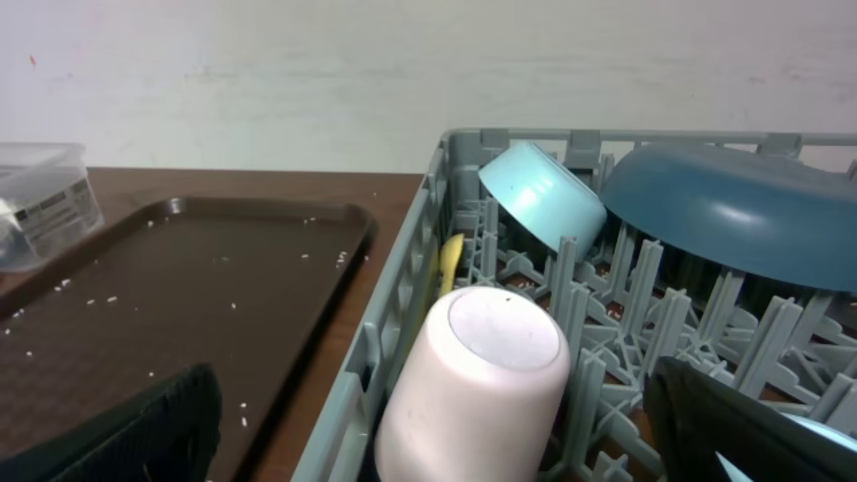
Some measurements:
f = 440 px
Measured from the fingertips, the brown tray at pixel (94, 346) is 15 inches away.
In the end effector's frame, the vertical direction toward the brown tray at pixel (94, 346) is down.
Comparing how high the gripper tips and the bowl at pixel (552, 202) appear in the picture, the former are lower.
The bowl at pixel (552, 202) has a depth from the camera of 13 inches.
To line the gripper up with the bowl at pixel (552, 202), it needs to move 4 inches to the right.
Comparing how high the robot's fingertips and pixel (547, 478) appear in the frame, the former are higher.
